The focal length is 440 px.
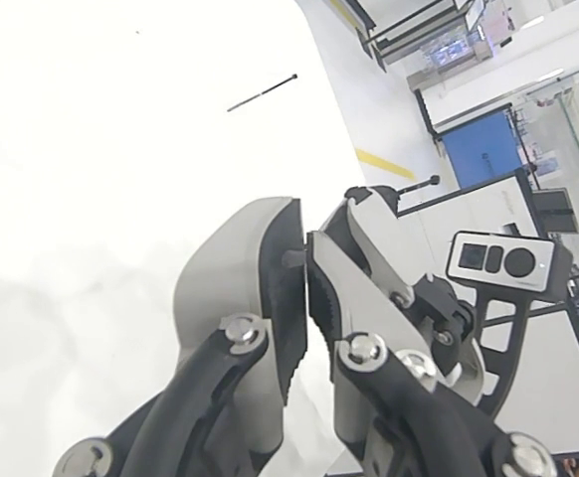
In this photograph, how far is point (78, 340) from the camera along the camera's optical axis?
0.218 metres

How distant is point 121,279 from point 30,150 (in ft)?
0.266

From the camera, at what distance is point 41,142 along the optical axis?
227 mm

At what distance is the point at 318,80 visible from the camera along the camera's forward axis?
60.6 cm

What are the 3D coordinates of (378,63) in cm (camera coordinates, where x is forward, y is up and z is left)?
(304.7, 125.4, -63.9)

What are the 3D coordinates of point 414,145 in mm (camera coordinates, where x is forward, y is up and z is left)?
(3047, 664, -885)

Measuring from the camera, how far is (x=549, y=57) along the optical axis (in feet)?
9.040

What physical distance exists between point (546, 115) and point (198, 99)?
422.7cm

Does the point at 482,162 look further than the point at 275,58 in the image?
Yes

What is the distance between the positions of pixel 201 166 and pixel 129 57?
91mm

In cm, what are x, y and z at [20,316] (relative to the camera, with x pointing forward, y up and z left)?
(19.8, -3.3, 11.7)

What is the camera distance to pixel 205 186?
33.8 centimetres

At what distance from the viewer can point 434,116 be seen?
3.289 m

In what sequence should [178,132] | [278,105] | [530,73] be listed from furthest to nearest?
[530,73] → [278,105] → [178,132]

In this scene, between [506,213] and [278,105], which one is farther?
[506,213]

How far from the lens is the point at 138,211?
0.274 m

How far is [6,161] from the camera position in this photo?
209mm

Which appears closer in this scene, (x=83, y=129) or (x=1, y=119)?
(x=1, y=119)

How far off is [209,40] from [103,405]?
12.71 inches

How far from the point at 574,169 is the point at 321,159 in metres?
4.141

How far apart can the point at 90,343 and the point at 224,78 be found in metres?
0.276

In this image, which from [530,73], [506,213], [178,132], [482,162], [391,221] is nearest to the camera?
[391,221]

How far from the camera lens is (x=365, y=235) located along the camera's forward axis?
0.626ft
